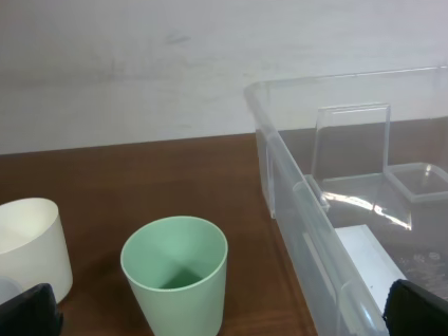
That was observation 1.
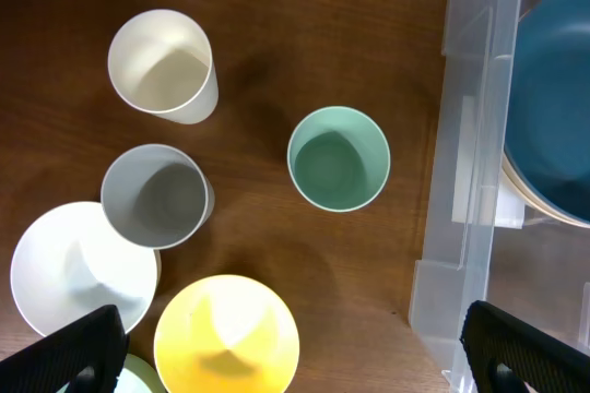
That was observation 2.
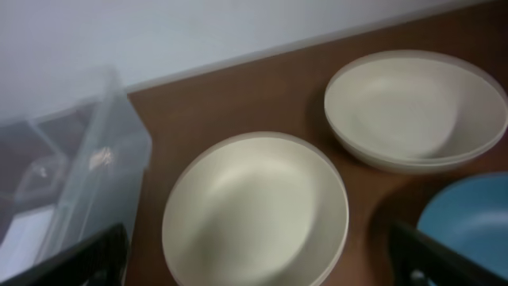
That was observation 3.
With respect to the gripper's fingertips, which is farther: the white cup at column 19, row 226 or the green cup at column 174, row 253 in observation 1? the white cup
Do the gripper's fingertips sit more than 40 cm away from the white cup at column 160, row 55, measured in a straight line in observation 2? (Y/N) N
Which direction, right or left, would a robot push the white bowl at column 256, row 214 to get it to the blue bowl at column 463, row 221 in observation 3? right
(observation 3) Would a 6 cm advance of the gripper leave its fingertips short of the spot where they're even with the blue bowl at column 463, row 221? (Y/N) Y
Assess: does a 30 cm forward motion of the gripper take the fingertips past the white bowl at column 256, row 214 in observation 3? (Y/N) Y
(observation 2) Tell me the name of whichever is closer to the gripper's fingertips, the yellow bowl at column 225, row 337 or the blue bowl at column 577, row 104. the yellow bowl
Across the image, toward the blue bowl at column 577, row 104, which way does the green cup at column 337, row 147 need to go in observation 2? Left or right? right
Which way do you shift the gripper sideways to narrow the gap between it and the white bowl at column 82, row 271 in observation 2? left
